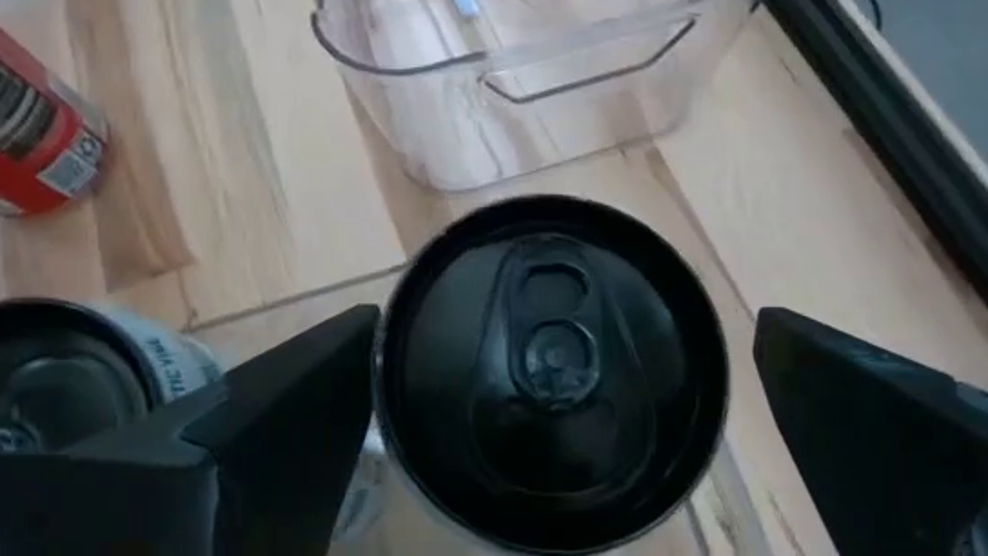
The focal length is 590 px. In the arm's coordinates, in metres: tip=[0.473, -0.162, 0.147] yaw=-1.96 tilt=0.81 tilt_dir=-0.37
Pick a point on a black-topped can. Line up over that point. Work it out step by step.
Black-topped can: pixel (549, 355)
Going straight down, the gripper lands at: (570, 334)
Gap right in the picture ≈ -0.004 m
Gap up in the picture ≈ -0.005 m
Picture right, in the arm's axes = (cos(yaw), sin(yaw)) = (cos(-1.96), sin(-1.96)) = (-0.379, -0.925)
Picture up, in the arm's axes = (-sin(yaw), cos(yaw)) = (0.925, -0.379)
Move = gap right × picture right + gap up × picture up = -0.004 × (-0.379, -0.925) + (-0.005) × (0.925, -0.379) = (-0.003, 0.006) m
New position = tip + move = (0.473, -0.162) + (-0.003, 0.006) = (0.470, -0.156) m
Distance to move = √((-0.003)² + 0.006²) = 0.007 m
Already lined up (within 0.02 m)? 0.007 < 0.02, so yes
